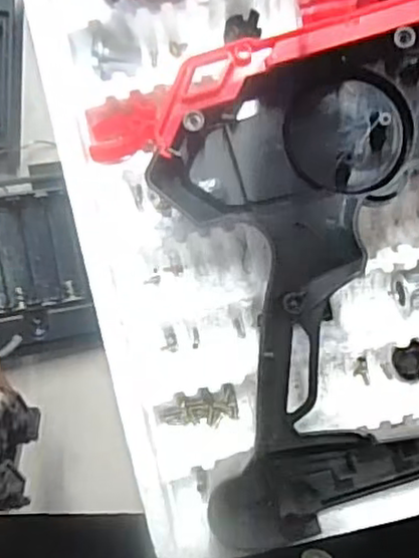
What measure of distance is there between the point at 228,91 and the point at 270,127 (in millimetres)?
27

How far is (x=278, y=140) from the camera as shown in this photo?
0.28m

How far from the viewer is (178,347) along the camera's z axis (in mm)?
312

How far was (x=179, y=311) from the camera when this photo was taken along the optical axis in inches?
12.24

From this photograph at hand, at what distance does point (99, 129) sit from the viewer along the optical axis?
11.91 inches

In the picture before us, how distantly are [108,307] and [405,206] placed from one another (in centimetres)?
14.4

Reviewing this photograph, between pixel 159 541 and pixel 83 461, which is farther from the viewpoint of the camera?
pixel 83 461

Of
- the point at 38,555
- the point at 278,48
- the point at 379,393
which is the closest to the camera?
the point at 278,48

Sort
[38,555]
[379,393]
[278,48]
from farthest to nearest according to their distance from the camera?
[38,555] → [379,393] → [278,48]

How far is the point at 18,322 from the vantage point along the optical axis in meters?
0.30

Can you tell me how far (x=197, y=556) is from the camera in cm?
28.1

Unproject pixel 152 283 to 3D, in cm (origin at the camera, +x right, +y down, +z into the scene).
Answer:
(-2.6, 0.2, 31.1)

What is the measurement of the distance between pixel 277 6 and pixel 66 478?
0.24 m

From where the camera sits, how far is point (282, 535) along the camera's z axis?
25.7 centimetres

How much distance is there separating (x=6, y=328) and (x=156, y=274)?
70 mm

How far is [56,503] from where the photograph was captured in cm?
31.9

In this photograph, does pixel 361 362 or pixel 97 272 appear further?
pixel 361 362

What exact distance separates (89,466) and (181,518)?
0.203 feet

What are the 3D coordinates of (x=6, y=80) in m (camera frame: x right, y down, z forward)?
(-0.093, -0.091, 0.312)

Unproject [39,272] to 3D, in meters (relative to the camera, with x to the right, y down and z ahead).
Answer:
(-0.077, -0.003, 0.311)

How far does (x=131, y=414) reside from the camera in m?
0.28

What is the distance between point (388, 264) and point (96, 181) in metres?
0.13

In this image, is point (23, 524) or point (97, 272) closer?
point (97, 272)
